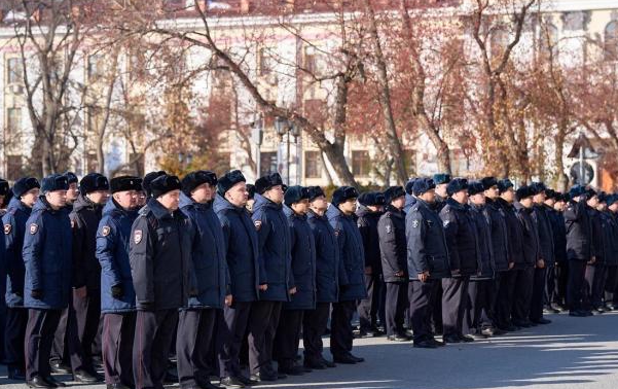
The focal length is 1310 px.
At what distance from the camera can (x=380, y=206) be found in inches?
736

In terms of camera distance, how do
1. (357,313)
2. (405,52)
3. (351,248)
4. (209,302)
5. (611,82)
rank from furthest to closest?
1. (611,82)
2. (405,52)
3. (357,313)
4. (351,248)
5. (209,302)

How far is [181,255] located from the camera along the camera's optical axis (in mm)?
11873

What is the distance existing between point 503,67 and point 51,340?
764 inches

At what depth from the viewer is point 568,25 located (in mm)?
65844

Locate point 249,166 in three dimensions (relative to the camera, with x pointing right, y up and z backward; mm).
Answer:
(-3063, 1452, -67441)

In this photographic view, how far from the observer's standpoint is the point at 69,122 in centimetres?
4322

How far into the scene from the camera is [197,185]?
41.8 ft

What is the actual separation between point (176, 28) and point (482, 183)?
10.9 m

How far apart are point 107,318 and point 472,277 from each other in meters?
6.76

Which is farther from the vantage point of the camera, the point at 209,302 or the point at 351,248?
the point at 351,248

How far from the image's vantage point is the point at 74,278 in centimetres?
1332

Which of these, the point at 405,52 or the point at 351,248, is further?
the point at 405,52

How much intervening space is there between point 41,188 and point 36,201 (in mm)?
190

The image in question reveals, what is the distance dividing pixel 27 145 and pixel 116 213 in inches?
2128

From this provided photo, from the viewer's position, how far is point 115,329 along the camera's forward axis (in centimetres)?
1224

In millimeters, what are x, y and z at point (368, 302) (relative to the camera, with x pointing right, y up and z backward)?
(840, -1513, -18480)

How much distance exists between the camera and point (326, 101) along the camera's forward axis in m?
29.8

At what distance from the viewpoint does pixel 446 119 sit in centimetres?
3566

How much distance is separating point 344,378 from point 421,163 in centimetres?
3673

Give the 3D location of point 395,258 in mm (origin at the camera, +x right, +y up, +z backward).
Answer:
(1134, -844, -17232)

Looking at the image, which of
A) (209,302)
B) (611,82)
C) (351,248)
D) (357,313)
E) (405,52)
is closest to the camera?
(209,302)

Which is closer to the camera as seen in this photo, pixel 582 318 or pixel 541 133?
pixel 582 318
